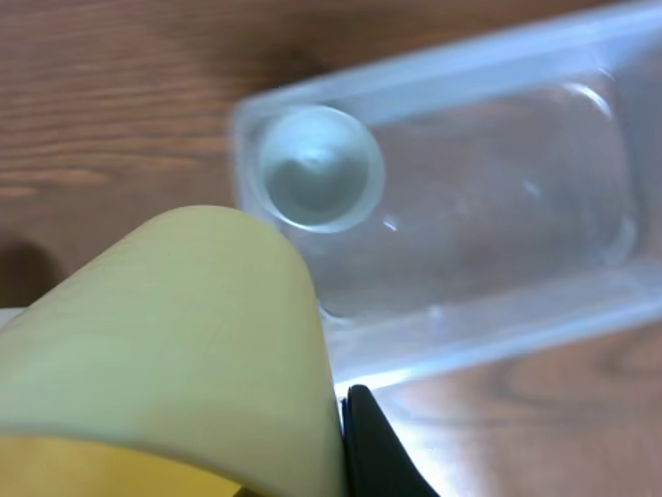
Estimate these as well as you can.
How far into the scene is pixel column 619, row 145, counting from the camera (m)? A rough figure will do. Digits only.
0.38

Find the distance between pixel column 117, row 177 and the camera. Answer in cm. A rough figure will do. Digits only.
36

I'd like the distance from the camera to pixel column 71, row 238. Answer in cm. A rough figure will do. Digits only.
36

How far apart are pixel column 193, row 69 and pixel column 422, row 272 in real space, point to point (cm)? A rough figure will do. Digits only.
25

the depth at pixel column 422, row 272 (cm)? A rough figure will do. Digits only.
37

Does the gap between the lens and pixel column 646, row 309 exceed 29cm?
Yes

